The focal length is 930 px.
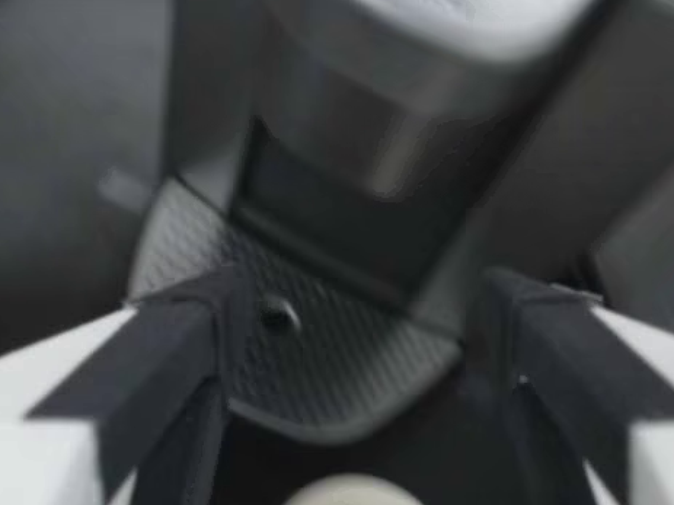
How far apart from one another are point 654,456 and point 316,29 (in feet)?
0.738

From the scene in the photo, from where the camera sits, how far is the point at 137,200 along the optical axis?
539 mm

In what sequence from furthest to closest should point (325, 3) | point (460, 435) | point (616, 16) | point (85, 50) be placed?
point (85, 50)
point (460, 435)
point (616, 16)
point (325, 3)

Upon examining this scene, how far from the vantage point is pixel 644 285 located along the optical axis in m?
0.611

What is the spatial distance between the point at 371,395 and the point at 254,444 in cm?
6.6

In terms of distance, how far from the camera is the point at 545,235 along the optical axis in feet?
1.403

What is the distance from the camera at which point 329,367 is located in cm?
47.5

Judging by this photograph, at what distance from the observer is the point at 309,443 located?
48.1 centimetres

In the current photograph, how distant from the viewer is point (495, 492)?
1.626 feet

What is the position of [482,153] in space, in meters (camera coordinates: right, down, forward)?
(0.064, -0.044, 0.411)

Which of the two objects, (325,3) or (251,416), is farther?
(251,416)

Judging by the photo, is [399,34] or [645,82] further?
[645,82]

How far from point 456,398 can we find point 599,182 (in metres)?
0.180

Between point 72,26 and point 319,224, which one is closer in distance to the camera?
point 319,224

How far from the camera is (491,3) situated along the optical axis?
10.79 inches

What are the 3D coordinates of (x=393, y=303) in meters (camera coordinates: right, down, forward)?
(0.031, 0.028, 0.504)

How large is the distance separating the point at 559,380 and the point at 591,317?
0.44 inches

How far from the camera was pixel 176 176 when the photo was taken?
0.518 m

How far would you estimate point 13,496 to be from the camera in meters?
0.061

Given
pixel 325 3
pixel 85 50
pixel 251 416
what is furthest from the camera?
pixel 85 50

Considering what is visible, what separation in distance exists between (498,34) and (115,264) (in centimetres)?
30.2

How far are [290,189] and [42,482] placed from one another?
42.7cm

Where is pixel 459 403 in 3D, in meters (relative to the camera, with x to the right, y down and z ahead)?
(0.069, 0.086, 0.523)
